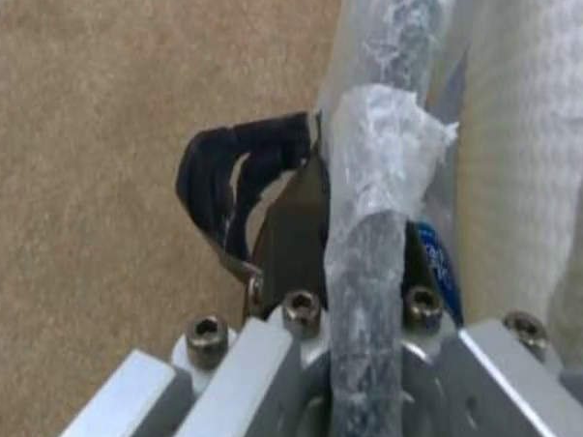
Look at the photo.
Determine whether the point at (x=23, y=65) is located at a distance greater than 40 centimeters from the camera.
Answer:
yes
